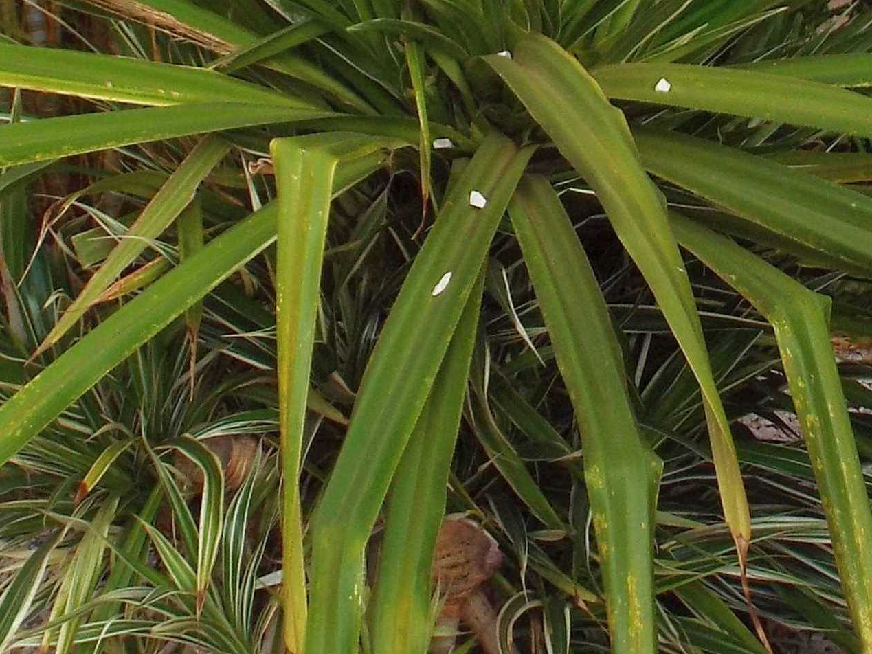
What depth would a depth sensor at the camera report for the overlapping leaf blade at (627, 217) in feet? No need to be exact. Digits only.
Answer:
7
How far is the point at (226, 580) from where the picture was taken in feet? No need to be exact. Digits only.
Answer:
9
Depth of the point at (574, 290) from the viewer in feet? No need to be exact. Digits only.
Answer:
7
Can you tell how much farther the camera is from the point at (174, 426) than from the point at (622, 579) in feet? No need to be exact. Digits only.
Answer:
3
